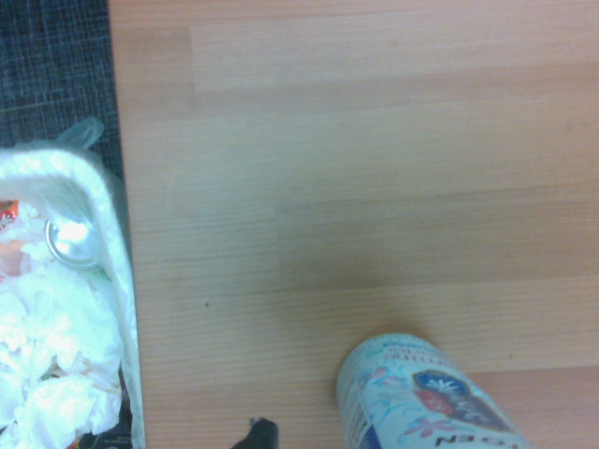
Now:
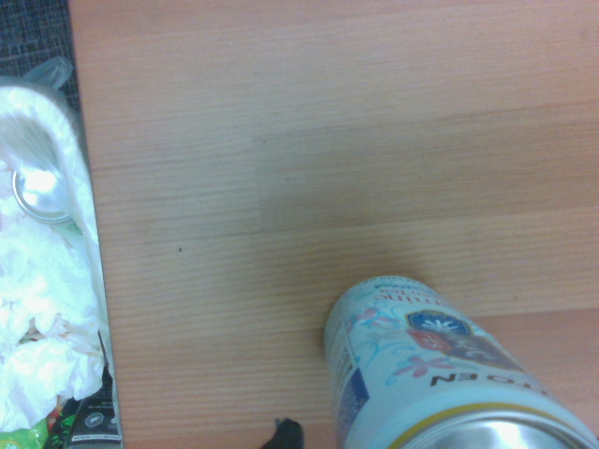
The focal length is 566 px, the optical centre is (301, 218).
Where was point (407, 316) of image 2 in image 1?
[413, 376]
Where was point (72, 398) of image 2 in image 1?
[90, 432]
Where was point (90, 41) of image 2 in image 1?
[135, 121]
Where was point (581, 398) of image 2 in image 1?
out of view
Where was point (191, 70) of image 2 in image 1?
[223, 148]
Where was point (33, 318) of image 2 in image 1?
[55, 355]
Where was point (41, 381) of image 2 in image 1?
[62, 417]
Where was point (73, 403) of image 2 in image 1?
[90, 437]
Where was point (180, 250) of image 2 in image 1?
[207, 305]
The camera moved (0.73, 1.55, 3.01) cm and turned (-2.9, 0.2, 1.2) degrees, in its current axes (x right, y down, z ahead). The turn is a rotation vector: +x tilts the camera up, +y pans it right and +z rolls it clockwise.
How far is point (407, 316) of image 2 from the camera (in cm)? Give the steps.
Same point in image 1: (413, 376)
Lens distortion: small
Without the rotation = (413, 376) rotated by (2.9, -0.2, -1.2) degrees = (412, 343)
Shift in y = 343 − 316 = 27 px
Pixels from centre = 343 − 218 = 125 px
Depth = (focal length × move down − pixels from centre × move ahead) / shift = (566 × 1.55 − 125 × 3.01) / 27 = (877.3 − 376.25) / 27 = 501.05 / 27 = 18.6 cm
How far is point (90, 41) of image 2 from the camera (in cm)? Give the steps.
Same point in image 1: (135, 121)
Lens distortion: small
Without the rotation = (135, 121) rotated by (2.9, -0.2, -1.2) degrees = (129, 95)
Shift in y = 95 − 41 = 54 px
Pixels from centre = 95 − 218 = -123 px
Depth = (focal length × move down − pixels from centre × move ahead) / shift = (566 × 1.55 − (-123) × 3.01) / 54 = (877.3 − (-370.23)) / 54 = 1247.53 / 54 = 23.1 cm
